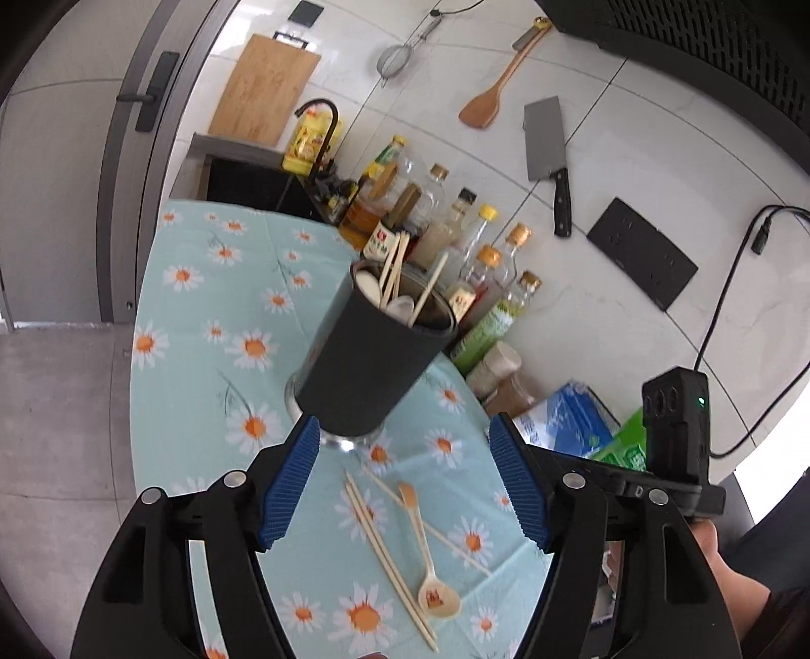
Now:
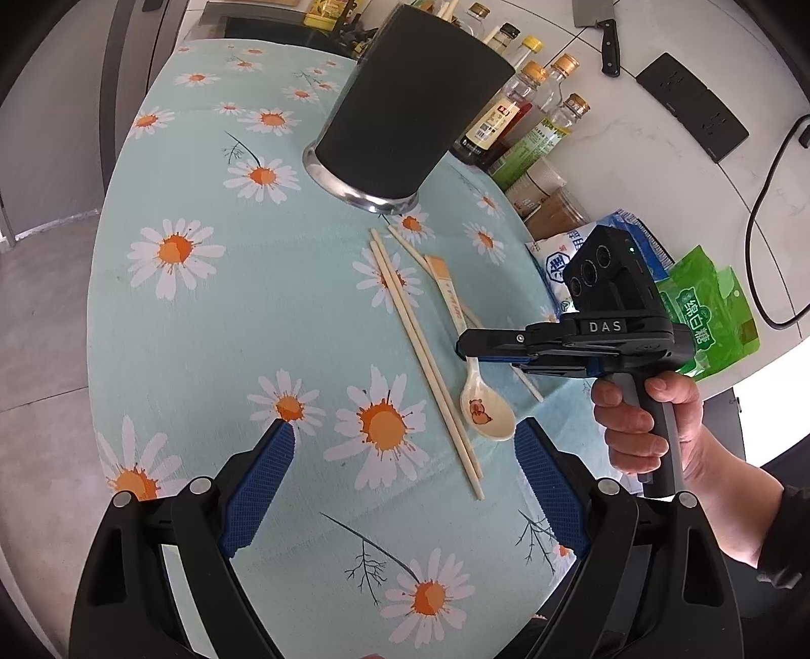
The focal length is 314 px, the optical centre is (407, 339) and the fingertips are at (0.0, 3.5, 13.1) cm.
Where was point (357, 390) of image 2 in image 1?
[345, 598]
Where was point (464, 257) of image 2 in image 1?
[424, 472]
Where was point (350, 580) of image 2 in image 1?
out of view
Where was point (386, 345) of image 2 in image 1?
[362, 566]
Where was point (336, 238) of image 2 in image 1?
[320, 485]
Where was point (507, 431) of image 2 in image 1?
[455, 609]
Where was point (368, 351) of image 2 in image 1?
[351, 572]
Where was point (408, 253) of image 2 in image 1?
[376, 486]
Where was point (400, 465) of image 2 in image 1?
[377, 638]
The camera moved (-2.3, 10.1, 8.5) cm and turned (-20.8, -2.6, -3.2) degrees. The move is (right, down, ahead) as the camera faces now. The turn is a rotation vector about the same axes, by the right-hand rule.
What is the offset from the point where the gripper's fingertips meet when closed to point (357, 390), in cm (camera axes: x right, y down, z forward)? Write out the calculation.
In image 1: (345, 598)
Lens distortion: too large to triangulate
Depth ≈ 16.8 cm
Right of the camera = (x - centre x) · depth / focal length = (357 - 407) · 16.8 / 314 = -2.7 cm
Down from the camera = (y - centre y) · depth / focal length = (390 - 339) · 16.8 / 314 = 2.7 cm
Offset = (right, down, depth) - fingertips = (-2.7, 2.7, 16.8) - (0.0, 3.5, 13.1) = (-2.7, -0.8, 3.7) cm
Between the fingers? no
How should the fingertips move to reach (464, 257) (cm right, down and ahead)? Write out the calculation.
In image 1: (424, 472)
Lens distortion: too large to triangulate
Depth ≈ 28.1 cm
Right of the camera ≈ 5.3 cm
Down from the camera ≈ -7.6 cm
Offset = (right, down, depth) - fingertips = (5.3, -7.6, 28.1) - (0.0, 3.5, 13.1) = (5.3, -11.1, 15.0) cm
Between the fingers? no
